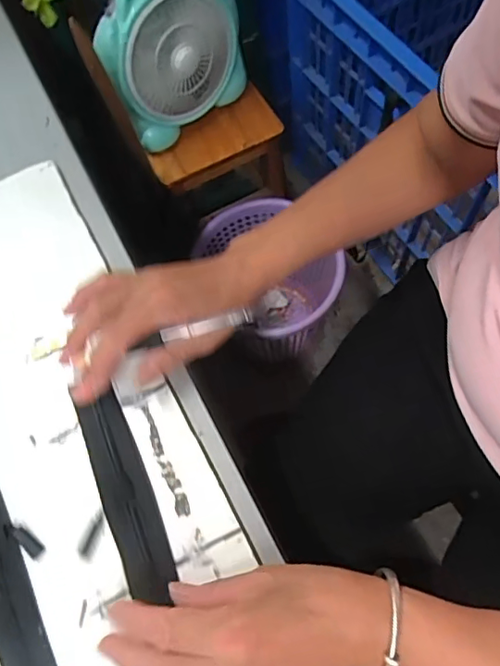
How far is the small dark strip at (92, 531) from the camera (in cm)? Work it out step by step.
Edges: (103, 509), (81, 558)
Physical span ~ 3.5 cm
Apparent span = sqrt((103 - 81)**2 + (558 - 509)**2) = 54 px
Focal length ~ 540 px
Distance from the camera = focal length * physical span / apparent span = 540 * 3.5 / 54 = 35.0 cm
